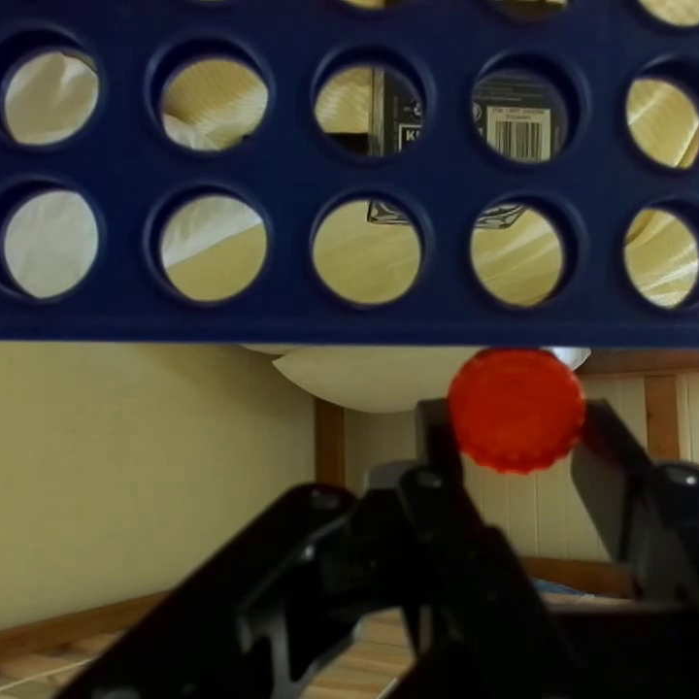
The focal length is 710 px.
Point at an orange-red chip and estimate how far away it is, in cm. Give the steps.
Location: (514, 396)
Opposite edges: (449, 411), (583, 411)
Size in the image = 583 - 449 = 134 px
Actual size: about 3.0 cm
Distance = focal length * actual size / size in the image = 710 * 3.0 / 134 = 15.9 cm
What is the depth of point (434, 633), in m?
0.101
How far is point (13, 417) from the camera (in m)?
1.436
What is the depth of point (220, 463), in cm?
189.0
